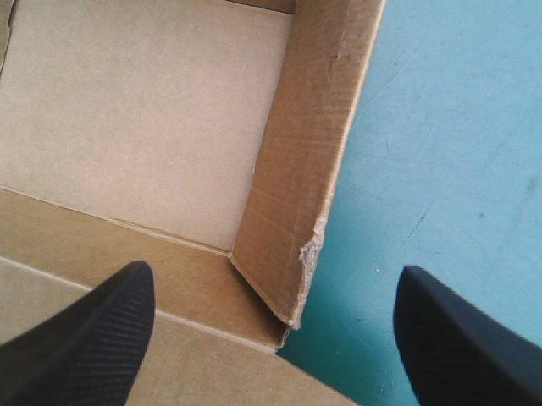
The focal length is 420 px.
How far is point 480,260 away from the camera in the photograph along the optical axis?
0.906 feet

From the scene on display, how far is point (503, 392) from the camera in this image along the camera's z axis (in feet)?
0.228

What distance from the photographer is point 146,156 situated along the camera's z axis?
0.301 meters

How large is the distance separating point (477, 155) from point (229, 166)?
166 mm

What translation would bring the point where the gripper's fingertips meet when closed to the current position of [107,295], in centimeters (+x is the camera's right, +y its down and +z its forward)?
(-3.8, -0.7, -2.7)

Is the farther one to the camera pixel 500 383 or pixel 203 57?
pixel 203 57

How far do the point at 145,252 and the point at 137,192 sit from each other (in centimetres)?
5.9

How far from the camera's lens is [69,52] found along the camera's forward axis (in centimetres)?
30.8

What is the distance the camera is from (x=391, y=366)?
28.0 centimetres

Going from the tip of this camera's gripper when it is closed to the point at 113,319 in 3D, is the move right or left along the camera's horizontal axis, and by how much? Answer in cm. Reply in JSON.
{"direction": "left", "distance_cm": 3.6}

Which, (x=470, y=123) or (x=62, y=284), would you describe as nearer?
(x=62, y=284)

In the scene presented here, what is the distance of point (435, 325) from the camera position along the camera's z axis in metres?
0.096

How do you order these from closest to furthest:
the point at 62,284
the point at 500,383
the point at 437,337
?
1. the point at 500,383
2. the point at 437,337
3. the point at 62,284

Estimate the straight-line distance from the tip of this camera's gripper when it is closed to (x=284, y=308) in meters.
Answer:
0.074

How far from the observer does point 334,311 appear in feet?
0.933

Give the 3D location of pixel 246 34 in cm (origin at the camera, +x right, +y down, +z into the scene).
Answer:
(-1.7, -10.5, 29.6)

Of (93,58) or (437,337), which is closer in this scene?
(437,337)

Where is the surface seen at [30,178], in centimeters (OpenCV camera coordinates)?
(-17.5, -0.3, 30.9)

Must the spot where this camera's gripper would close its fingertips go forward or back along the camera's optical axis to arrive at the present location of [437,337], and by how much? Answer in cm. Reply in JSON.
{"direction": "back", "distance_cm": 2.7}

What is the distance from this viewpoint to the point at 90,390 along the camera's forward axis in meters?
0.084

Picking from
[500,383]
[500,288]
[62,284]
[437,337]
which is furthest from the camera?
[500,288]

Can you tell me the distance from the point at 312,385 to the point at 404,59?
0.212 m

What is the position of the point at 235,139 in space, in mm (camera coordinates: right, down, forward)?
(-24, -31, 295)

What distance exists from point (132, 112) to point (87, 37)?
0.065 m

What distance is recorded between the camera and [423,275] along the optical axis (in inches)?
4.40
